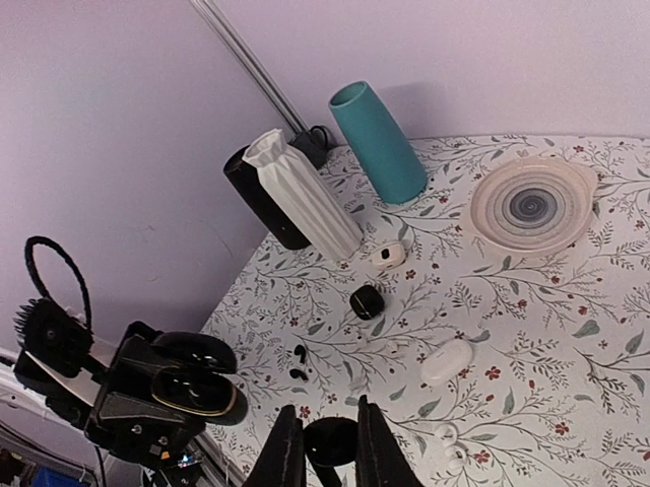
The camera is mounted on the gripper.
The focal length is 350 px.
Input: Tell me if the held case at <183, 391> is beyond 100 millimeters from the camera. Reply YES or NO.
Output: YES
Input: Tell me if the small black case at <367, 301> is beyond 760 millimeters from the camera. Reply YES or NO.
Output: NO
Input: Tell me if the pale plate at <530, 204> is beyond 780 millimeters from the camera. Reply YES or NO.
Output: NO
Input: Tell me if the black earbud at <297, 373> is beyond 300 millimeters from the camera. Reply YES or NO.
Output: YES
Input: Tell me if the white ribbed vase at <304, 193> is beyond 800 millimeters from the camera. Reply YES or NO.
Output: NO
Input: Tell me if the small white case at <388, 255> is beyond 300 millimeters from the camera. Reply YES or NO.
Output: YES
